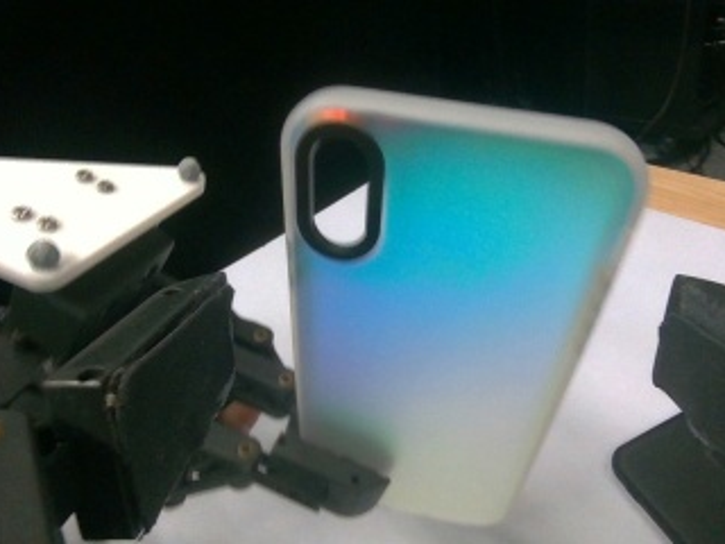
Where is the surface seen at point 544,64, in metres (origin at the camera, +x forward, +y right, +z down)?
(1.395, 0.532, -0.604)

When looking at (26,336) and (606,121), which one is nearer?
(26,336)

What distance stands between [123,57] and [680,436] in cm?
94.8

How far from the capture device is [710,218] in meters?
0.407

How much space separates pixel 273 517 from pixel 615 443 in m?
0.203

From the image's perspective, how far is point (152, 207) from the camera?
14.8cm

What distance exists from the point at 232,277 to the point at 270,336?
323 millimetres

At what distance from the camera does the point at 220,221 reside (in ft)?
3.534

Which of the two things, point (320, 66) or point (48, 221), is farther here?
point (320, 66)

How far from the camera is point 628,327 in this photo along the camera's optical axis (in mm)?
322

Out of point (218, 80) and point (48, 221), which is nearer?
point (48, 221)

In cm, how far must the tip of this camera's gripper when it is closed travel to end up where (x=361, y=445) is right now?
7.7

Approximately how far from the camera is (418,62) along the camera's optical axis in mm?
1354

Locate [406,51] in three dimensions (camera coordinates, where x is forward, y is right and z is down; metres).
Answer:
(1.310, 0.120, -0.593)

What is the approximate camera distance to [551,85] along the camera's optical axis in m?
1.425

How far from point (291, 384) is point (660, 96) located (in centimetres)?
152.0

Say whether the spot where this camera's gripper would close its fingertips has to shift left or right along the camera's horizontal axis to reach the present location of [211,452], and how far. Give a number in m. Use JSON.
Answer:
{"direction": "left", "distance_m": 0.065}

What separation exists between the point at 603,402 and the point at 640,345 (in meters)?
0.052

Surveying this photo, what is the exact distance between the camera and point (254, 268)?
514mm

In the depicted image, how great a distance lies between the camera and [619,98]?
54.04 inches

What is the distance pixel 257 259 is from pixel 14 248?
0.400 m

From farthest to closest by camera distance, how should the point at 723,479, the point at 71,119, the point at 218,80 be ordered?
the point at 218,80 > the point at 71,119 > the point at 723,479

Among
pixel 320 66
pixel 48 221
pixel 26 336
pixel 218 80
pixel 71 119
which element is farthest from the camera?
pixel 320 66

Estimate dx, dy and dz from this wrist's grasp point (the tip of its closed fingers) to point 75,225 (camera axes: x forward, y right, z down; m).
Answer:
(0.024, -0.092, -0.019)

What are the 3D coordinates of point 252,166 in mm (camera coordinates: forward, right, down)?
(1092, -238, -231)

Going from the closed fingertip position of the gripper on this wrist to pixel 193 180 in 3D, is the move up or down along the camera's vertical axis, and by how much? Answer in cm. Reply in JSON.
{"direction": "up", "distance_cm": 3.6}

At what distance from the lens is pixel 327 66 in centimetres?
114.9
